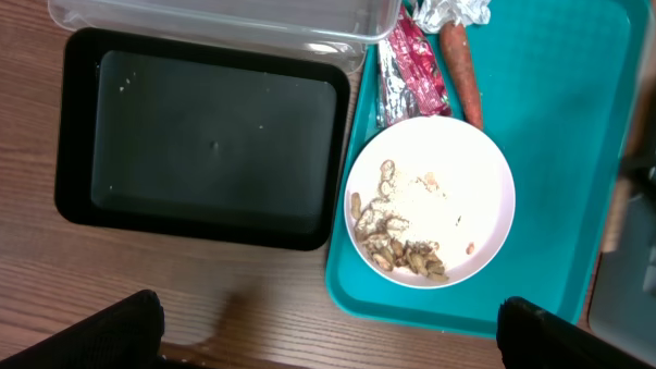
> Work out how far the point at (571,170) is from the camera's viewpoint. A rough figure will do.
40 cm
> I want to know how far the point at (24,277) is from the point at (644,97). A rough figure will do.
72 cm
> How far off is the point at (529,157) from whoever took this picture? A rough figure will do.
40 cm
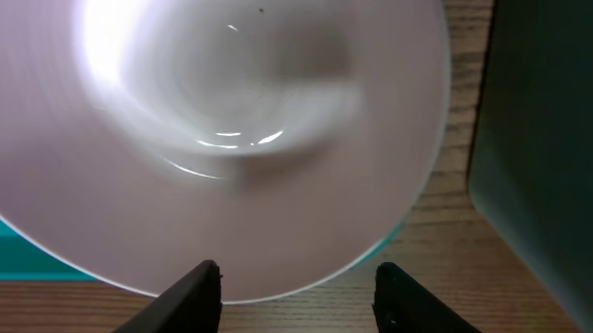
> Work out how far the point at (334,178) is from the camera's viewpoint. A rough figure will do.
11 cm
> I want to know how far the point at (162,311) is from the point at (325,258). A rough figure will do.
4 cm
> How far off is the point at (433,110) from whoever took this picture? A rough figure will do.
7 cm
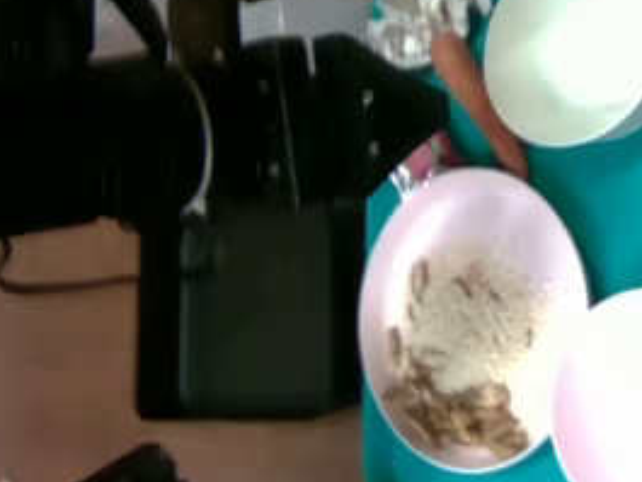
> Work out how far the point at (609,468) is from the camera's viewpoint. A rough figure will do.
39 cm
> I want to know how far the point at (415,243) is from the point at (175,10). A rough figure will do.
27 cm
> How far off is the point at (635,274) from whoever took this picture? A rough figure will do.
41 cm
